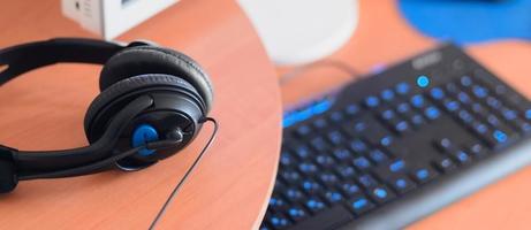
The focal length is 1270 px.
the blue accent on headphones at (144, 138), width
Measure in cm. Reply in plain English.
Around 2.2 cm, I'd say.
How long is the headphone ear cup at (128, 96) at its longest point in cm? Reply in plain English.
Estimated 7.4 cm.
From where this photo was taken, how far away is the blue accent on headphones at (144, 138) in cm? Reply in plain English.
Looks like 90.6 cm.
